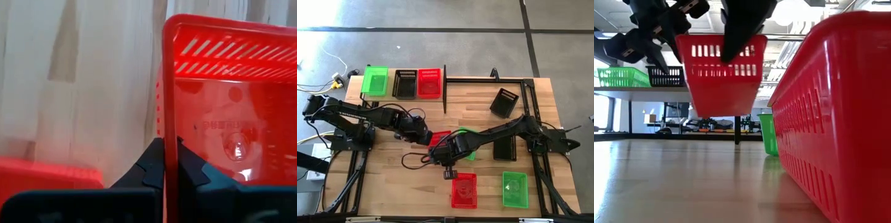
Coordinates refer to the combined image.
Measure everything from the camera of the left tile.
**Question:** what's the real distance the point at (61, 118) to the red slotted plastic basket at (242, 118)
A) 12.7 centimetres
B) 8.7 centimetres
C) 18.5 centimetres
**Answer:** C) 18.5 centimetres

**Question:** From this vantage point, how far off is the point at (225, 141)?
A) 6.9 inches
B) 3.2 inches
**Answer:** A) 6.9 inches

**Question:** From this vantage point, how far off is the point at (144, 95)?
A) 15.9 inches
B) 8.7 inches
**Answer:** B) 8.7 inches

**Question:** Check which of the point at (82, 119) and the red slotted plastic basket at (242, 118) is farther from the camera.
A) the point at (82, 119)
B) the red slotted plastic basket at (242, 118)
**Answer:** A) the point at (82, 119)

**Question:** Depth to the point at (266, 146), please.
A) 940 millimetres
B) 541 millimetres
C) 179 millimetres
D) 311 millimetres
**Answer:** C) 179 millimetres

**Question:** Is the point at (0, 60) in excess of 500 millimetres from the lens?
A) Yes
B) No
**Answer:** B) No

